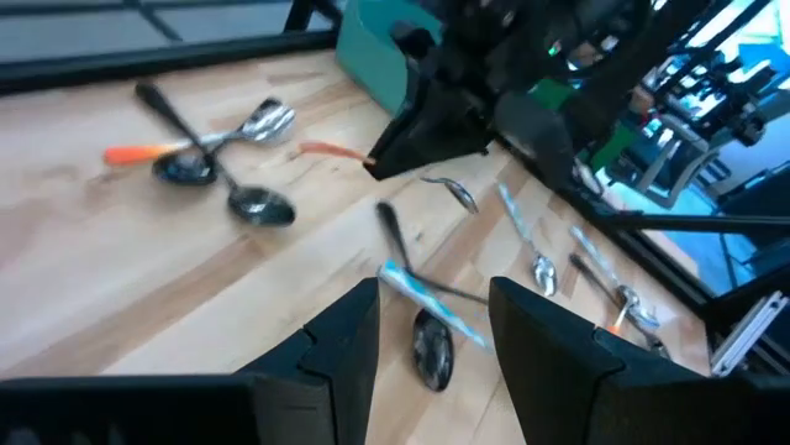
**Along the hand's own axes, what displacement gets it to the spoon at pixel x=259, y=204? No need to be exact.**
left by 13 centimeters / down by 4 centimeters / forward by 22 centimeters

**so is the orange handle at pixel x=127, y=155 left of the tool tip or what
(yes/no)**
yes

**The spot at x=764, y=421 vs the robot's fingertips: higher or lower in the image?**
lower

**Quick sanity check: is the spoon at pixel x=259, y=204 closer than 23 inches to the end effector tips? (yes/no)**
yes

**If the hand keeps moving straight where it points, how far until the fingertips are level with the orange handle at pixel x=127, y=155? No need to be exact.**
23 centimeters

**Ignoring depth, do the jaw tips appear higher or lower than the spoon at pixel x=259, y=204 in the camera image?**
lower

